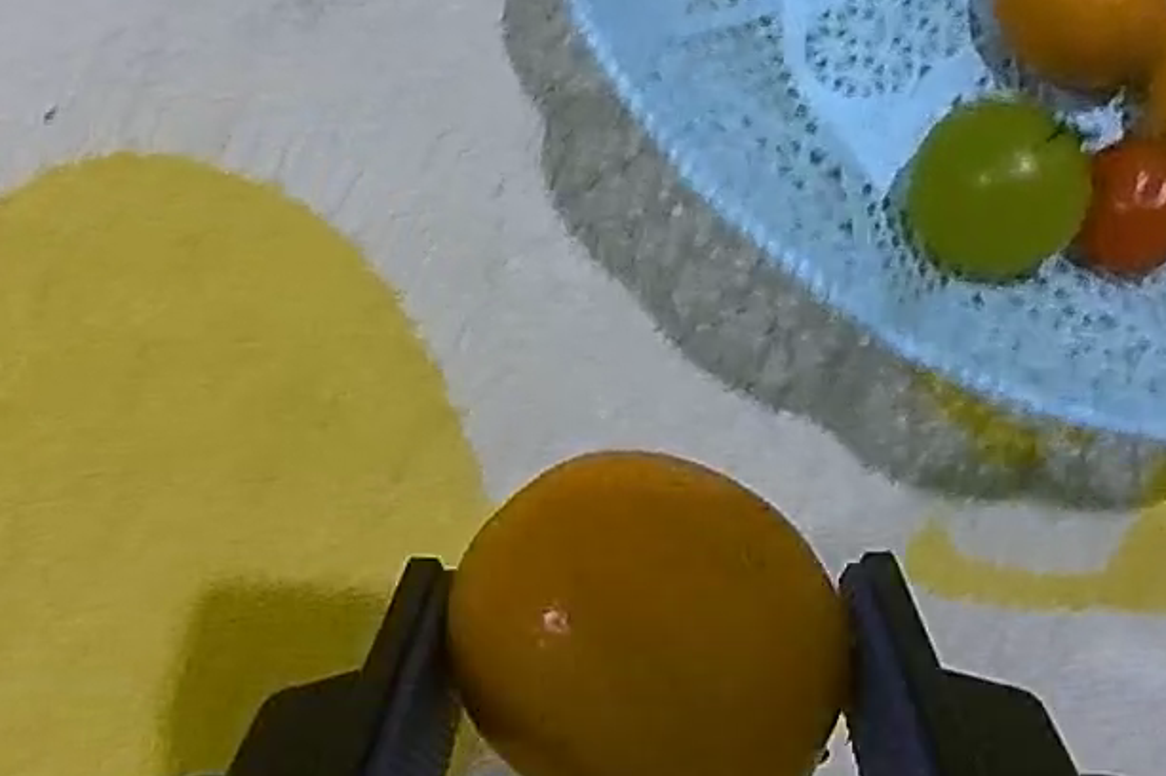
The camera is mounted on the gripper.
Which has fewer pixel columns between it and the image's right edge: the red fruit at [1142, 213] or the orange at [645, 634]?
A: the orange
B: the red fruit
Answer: B
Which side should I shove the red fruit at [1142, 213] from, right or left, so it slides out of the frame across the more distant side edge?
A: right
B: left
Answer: A
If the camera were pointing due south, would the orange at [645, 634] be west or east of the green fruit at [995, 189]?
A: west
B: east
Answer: B
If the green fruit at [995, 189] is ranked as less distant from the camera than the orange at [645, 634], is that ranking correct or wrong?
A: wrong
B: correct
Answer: A
